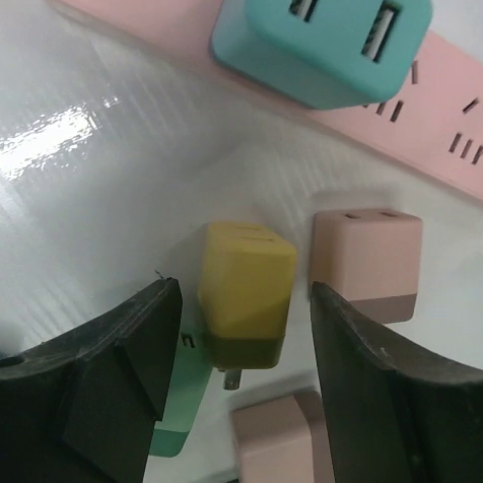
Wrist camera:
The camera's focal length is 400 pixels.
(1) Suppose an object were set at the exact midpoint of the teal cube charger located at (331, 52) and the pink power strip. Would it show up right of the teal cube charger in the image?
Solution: yes
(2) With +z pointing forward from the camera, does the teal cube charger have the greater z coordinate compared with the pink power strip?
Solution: no
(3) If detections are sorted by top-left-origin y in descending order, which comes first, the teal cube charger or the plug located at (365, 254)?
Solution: the plug
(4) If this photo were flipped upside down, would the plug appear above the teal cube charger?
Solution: yes
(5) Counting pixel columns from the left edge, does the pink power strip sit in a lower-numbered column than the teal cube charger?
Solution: no
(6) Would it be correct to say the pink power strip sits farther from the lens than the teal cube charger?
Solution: yes
